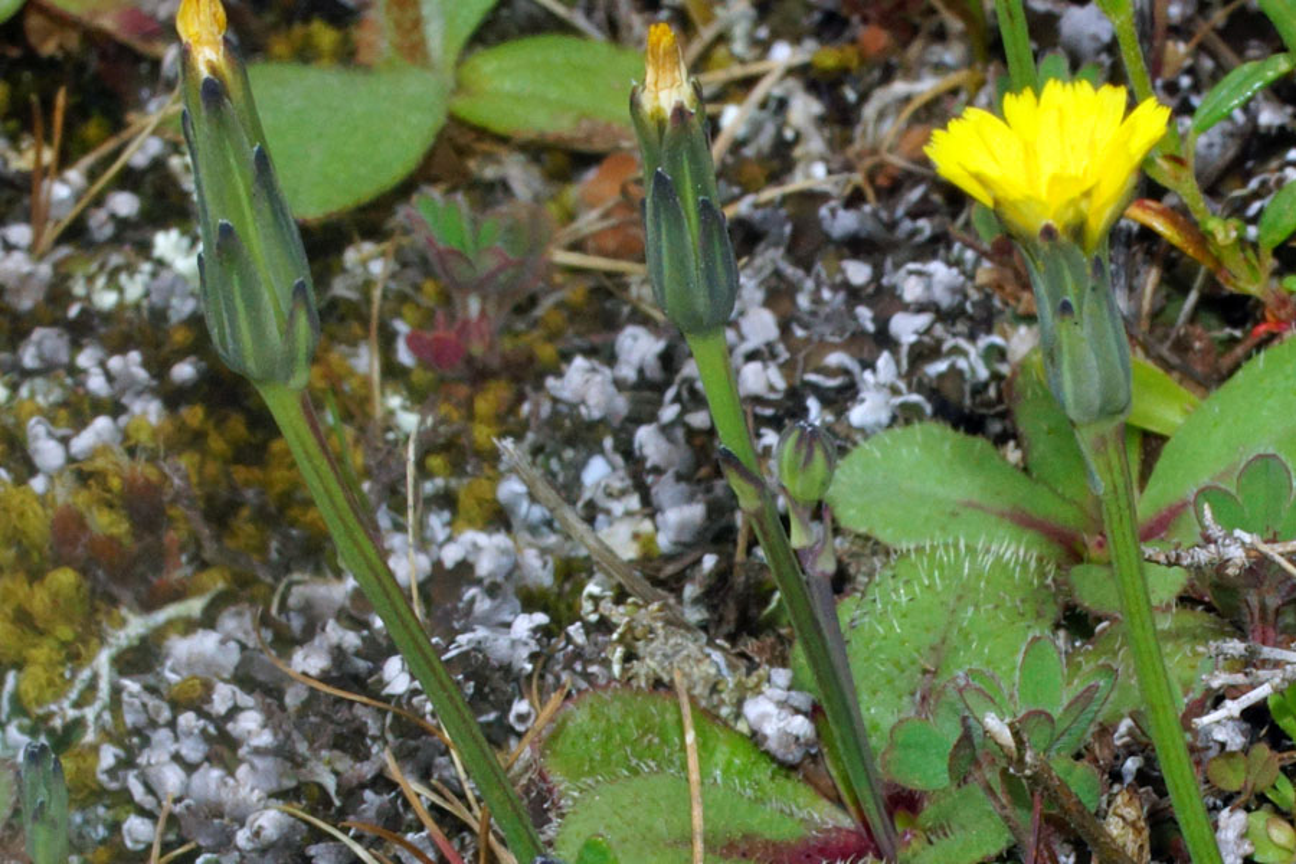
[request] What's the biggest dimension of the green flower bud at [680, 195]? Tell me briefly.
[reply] I'd put the green flower bud at [680, 195] at 1.6 centimetres.
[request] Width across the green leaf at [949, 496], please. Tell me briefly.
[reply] Somewhere near 0.7 centimetres.
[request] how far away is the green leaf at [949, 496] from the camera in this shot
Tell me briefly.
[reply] Around 13.5 centimetres.
